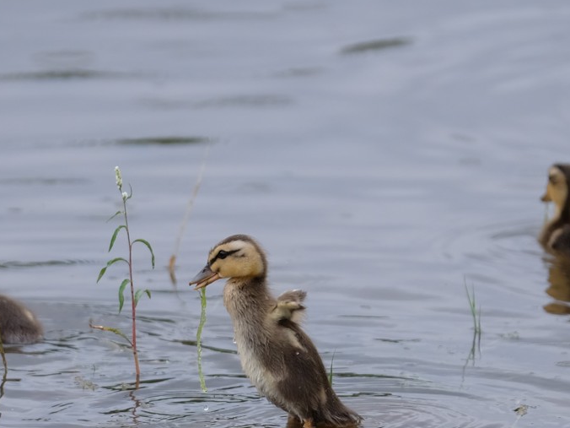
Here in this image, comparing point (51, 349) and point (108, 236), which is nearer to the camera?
point (51, 349)

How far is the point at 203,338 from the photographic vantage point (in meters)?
15.4

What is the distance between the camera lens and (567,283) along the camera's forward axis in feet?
58.2

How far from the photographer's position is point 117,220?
19.9 m

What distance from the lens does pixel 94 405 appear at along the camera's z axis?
43.5 feet

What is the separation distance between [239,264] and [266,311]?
0.26m

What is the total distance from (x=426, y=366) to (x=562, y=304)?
258 cm

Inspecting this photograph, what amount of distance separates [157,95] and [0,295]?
37.7 feet

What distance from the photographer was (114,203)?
2099cm

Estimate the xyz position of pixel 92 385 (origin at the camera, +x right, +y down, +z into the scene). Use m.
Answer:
(-0.95, 0.85, 13.90)

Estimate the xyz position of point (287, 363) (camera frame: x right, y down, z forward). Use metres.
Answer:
(0.01, 0.68, 12.73)

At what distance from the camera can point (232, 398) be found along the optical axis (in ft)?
44.8

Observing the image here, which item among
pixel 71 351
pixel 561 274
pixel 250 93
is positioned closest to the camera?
pixel 71 351

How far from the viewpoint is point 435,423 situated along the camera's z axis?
41.5 ft

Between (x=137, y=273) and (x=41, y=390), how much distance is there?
4.17 m

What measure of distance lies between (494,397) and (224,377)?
1575 mm

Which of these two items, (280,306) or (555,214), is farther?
(555,214)

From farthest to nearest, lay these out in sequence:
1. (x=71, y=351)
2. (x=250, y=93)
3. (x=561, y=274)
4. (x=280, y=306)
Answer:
1. (x=250, y=93)
2. (x=561, y=274)
3. (x=71, y=351)
4. (x=280, y=306)

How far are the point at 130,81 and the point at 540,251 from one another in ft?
32.5

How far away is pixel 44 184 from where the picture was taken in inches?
858

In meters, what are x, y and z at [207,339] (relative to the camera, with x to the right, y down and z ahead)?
(-0.42, 0.69, 15.38)

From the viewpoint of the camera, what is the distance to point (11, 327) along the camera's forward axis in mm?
15331
